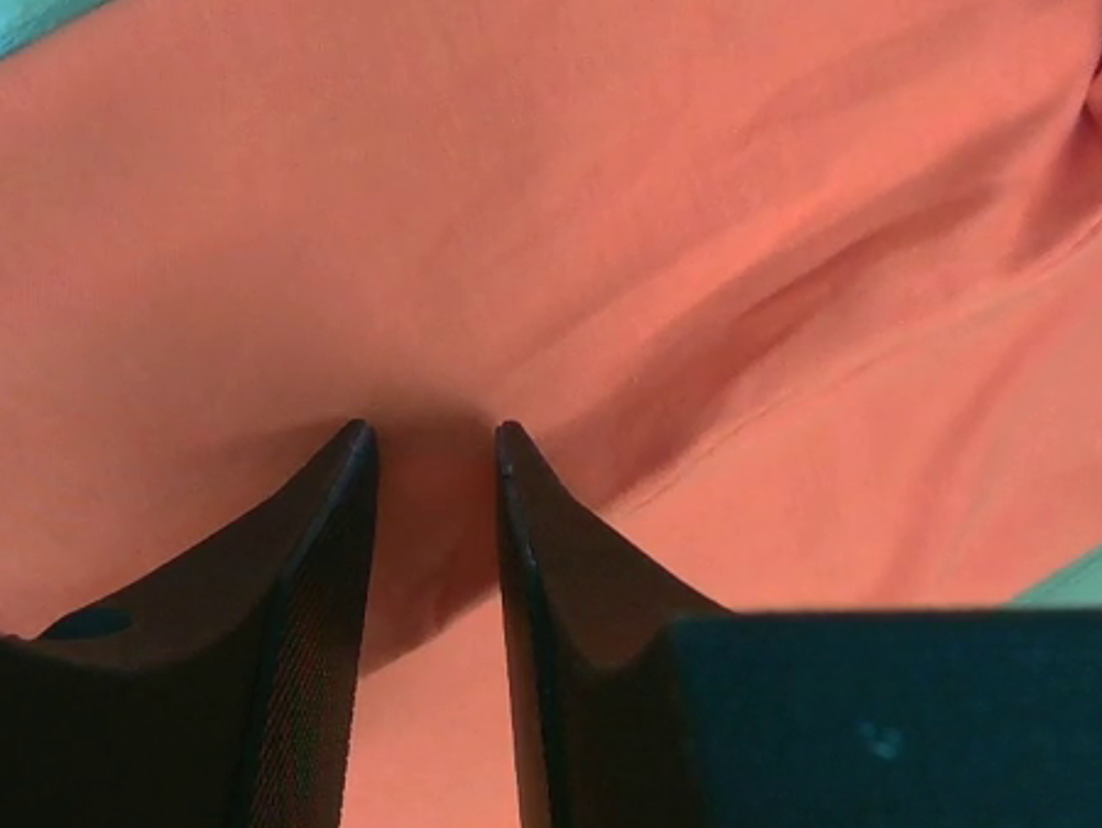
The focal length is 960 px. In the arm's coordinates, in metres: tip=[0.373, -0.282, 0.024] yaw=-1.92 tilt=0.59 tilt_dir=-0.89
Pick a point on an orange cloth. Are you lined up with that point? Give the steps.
Orange cloth: pixel (738, 113)
Spot straight below the gripper: (423, 433)
Gap right in the image ≈ 0.050 m
Gap up in the image ≈ 0.047 m
Image right, in the arm's axes = (cos(yaw), sin(yaw)) = (cos(-1.92), sin(-1.92)) = (-0.342, -0.940)
Image up, in the arm's axes = (-sin(yaw), cos(yaw)) = (0.940, -0.342)
Move = gap right * image right + gap up * image up = 0.050 * (-0.342, -0.940) + 0.047 * (0.940, -0.342) = (0.027, -0.063) m
New position = tip + move = (0.373, -0.282) + (0.027, -0.063) = (0.400, -0.345) m
Length of the move = sqrt(0.027^2 + (-0.063)^2) = 0.069 m
Lined up (within 0.02 m)? 0.069 >= 0.02, so no
